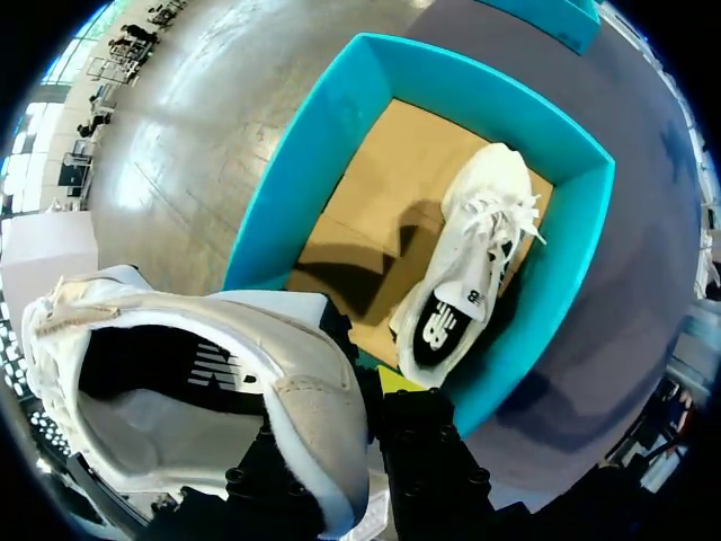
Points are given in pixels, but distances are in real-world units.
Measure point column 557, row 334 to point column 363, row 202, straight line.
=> 35.4 cm
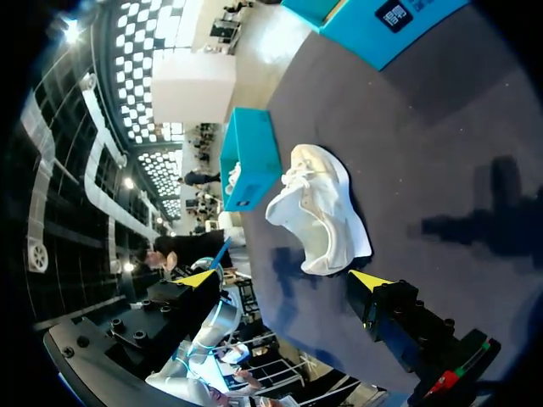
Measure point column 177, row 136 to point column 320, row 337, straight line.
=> 818.4 cm
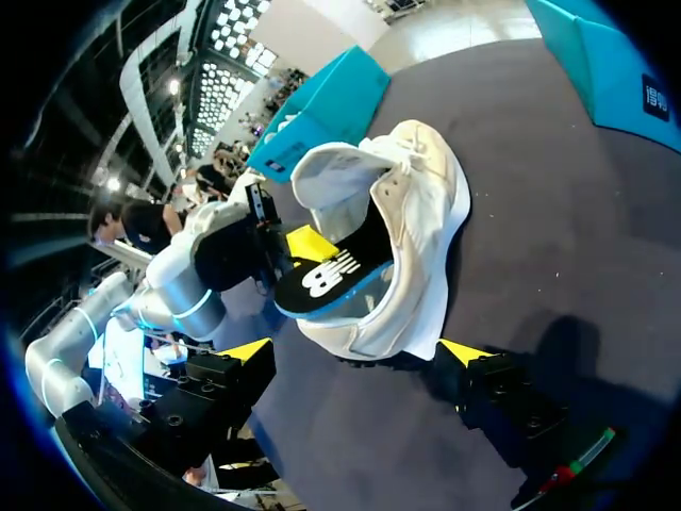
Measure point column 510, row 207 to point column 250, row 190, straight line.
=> 26.1 cm
